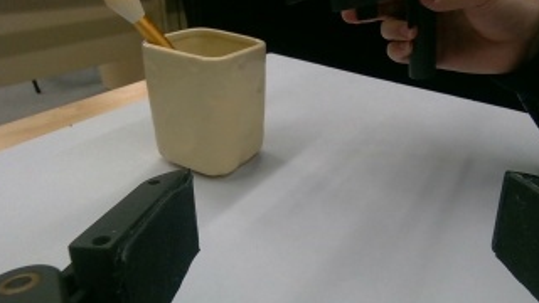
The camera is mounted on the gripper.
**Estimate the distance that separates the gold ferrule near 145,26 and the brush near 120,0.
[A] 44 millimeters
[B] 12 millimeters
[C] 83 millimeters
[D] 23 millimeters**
[D]

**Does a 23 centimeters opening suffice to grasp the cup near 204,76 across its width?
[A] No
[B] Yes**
[B]

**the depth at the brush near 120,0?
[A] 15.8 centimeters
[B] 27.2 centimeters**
[B]

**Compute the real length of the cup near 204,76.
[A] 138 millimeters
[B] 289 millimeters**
[A]

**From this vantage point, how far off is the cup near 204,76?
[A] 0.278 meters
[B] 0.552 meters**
[A]

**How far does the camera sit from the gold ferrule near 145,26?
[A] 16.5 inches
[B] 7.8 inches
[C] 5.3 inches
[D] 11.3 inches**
[D]

